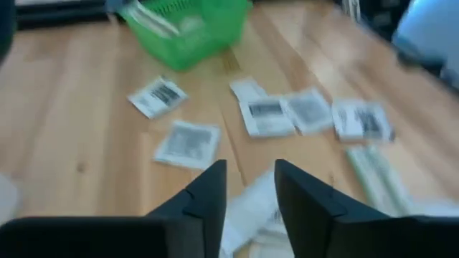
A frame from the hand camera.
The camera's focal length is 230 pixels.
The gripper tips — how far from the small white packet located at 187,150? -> Approximately 13.7 cm
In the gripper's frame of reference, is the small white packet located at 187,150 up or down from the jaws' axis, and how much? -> Down by 4.3 cm
